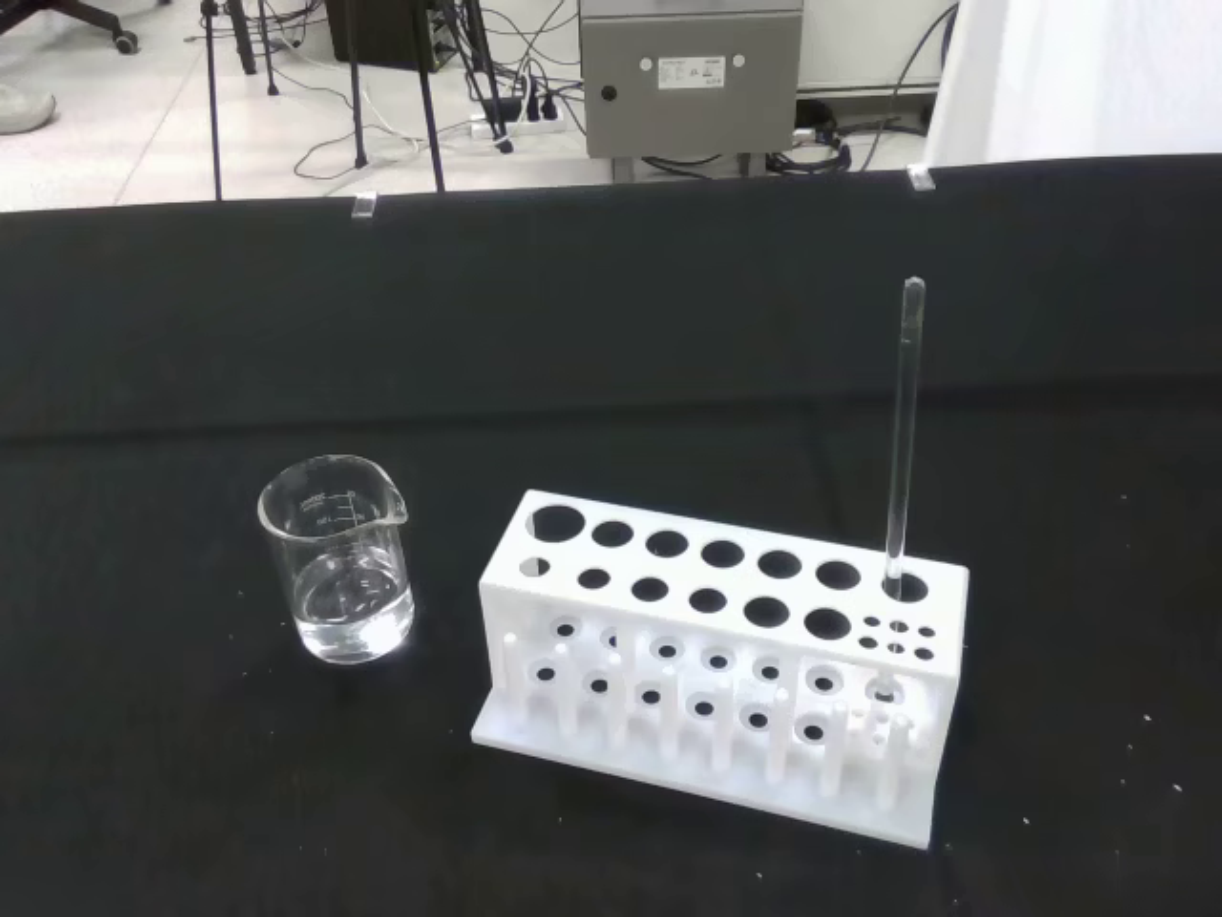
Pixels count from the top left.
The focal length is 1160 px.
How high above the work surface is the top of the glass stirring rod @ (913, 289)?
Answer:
Its top is 24.6 centimetres up.
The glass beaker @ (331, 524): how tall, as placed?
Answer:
It's 9.6 centimetres tall.
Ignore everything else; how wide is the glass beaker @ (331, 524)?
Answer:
I'd say 6.0 centimetres.
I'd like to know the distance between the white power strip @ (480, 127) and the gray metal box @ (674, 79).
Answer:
approx 64.7 centimetres
